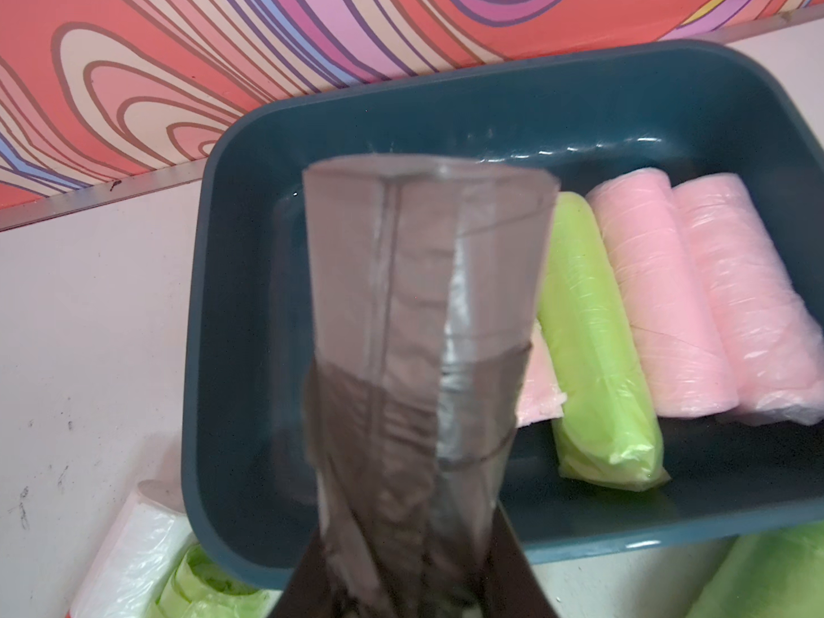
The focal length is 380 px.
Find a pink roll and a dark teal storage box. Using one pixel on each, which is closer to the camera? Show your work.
Pink roll: pixel (678, 343), depth ~ 20.6 cm
Dark teal storage box: pixel (682, 108), depth ~ 26.9 cm
Depths: 20.6 < 26.9
Closer to the camera: pink roll
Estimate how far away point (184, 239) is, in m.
0.301
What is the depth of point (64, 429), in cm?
25.6
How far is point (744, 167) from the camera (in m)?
0.251
